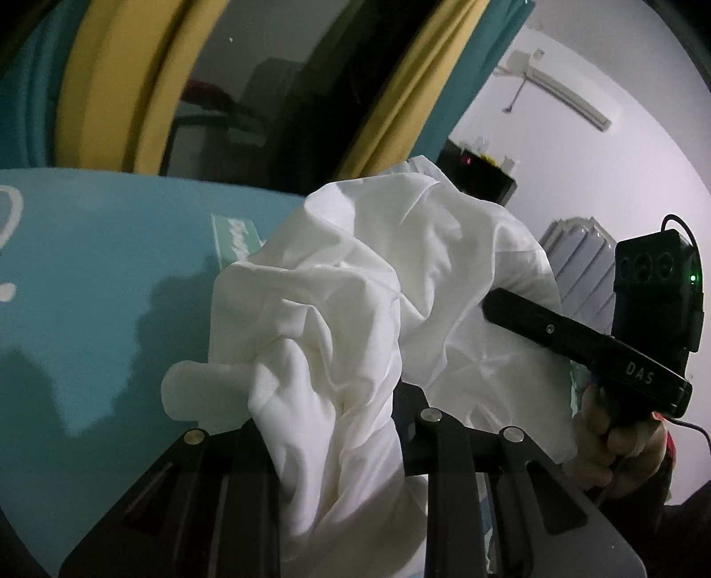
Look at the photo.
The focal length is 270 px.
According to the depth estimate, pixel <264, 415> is 6.3 cm from the camera.
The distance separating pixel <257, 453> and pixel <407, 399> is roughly 4.9 cm.
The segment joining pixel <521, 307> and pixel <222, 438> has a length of 15.2 cm.
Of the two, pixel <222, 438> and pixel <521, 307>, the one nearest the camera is pixel <222, 438>.
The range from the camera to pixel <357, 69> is 80.3 cm.
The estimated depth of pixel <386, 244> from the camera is 13.4 cm.
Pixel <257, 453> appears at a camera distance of 5.9 cm.
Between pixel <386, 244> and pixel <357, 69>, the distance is 106.2 cm.
